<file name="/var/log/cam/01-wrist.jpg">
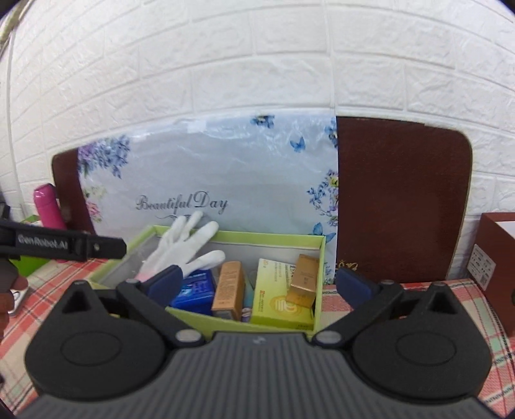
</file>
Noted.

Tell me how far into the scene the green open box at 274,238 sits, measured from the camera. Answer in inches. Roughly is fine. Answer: 13
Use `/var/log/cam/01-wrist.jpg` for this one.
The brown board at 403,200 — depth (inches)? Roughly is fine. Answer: 11
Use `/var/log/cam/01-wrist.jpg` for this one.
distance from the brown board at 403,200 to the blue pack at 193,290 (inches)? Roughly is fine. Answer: 11
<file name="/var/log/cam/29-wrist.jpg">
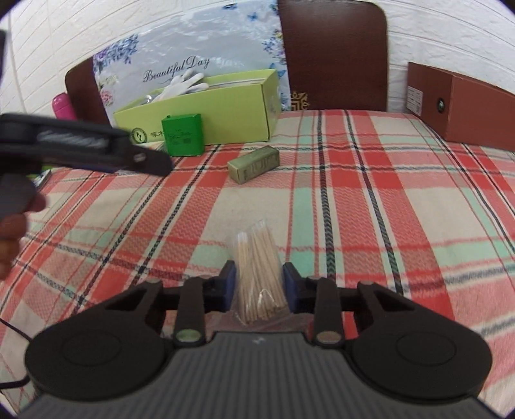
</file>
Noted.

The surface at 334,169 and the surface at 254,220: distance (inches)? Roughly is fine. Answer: 5
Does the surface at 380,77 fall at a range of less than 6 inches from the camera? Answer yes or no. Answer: No.
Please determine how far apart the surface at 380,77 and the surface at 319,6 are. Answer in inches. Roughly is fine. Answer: 7
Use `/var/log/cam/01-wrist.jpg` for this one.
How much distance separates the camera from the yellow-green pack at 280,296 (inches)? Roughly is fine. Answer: 10
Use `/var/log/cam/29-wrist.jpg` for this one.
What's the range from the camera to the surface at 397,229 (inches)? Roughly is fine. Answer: 7
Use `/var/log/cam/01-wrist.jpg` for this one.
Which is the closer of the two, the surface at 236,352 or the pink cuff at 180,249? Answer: surface at 236,352
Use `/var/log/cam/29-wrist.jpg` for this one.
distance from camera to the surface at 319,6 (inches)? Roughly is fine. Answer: 13
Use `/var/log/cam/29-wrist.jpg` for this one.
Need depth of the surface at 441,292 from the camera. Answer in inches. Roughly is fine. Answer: 5
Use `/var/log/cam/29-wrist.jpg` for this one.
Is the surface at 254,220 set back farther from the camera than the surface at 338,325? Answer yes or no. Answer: Yes.
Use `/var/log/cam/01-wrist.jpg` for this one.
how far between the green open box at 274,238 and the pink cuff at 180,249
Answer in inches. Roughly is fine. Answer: 5
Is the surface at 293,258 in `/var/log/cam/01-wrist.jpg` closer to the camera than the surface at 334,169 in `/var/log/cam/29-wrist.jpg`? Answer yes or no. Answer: No.
